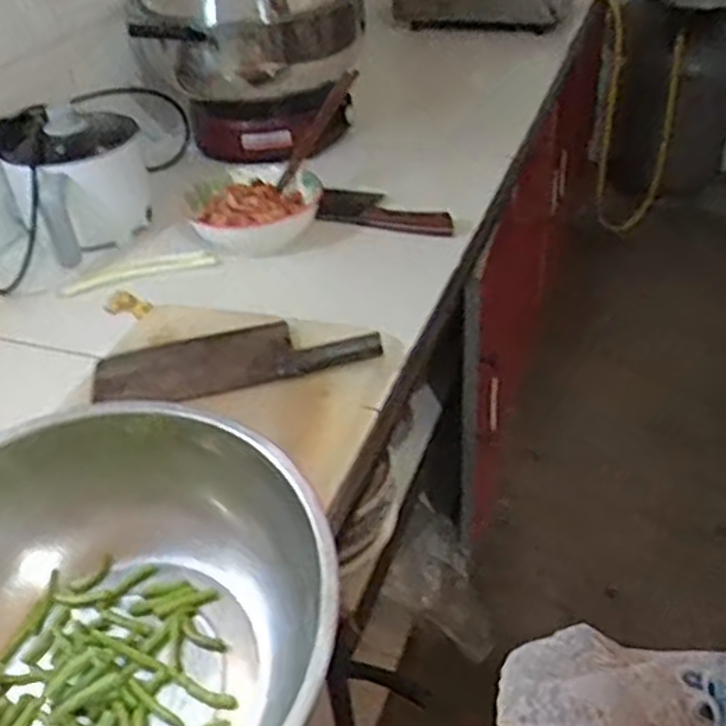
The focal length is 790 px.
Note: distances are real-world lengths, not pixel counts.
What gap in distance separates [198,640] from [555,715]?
0.264m

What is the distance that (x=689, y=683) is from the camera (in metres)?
0.393

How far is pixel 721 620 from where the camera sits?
1.458 metres

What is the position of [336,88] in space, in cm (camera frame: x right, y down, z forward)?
(-3.8, -39.9, 115.1)

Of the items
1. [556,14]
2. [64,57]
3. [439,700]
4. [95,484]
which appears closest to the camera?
[95,484]

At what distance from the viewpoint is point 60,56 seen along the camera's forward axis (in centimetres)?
105.8

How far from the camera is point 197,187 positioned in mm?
1033

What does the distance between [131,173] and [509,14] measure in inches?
44.41

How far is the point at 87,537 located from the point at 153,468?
0.078 m

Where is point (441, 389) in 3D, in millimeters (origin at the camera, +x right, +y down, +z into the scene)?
(118, 40, 1207)

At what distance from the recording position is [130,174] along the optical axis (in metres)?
1.016

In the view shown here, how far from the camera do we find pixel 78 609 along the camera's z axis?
562mm

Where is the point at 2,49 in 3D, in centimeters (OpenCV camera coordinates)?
(-45.3, -39.3, 99.0)

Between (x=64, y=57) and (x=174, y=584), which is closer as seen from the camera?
(x=174, y=584)

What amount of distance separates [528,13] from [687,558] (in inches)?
48.70

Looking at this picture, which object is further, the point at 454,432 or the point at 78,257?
the point at 454,432

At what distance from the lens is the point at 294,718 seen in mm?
397

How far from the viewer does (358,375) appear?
0.754 m

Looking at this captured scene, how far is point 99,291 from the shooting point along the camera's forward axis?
3.062 ft

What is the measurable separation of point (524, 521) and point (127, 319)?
95.8cm

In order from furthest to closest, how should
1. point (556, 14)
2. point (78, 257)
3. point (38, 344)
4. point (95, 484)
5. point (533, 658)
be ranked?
point (556, 14) > point (78, 257) > point (38, 344) > point (95, 484) > point (533, 658)

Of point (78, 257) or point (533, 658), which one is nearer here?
point (533, 658)

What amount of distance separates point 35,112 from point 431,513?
83.1 centimetres
